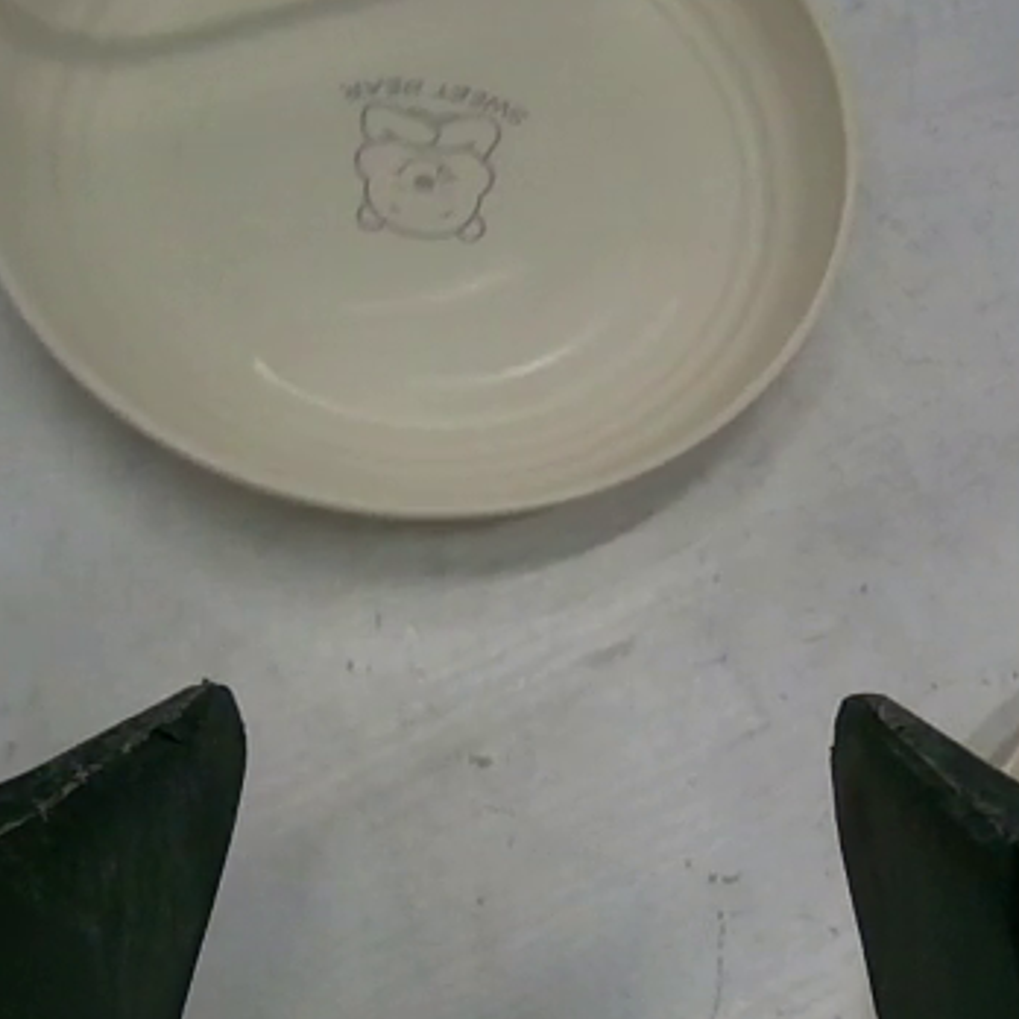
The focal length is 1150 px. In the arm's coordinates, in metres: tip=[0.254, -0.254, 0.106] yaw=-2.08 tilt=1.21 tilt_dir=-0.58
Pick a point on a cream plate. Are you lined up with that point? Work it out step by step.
Cream plate: at (423, 194)
Going straight down, the gripper lands at: (463, 813)
Gap right in the image: about -0.015 m
Gap up in the image: about 0.144 m
Image right, in the arm's axes = (cos(yaw), sin(yaw)) = (cos(-2.08), sin(-2.08)) = (-0.487, -0.873)
Image up, in the arm's axes = (-sin(yaw), cos(yaw)) = (0.873, -0.487)
Move = gap right * image right + gap up * image up = -0.015 * (-0.487, -0.873) + 0.144 * (0.873, -0.487) = (0.133, -0.057) m
Target = tip + move = (0.254, -0.254) + (0.133, -0.057) = (0.387, -0.311) m
Distance to move = sqrt(0.133^2 + (-0.057)^2) = 0.145 m
Lined up (within 0.02 m)? 0.145 >= 0.02, so no
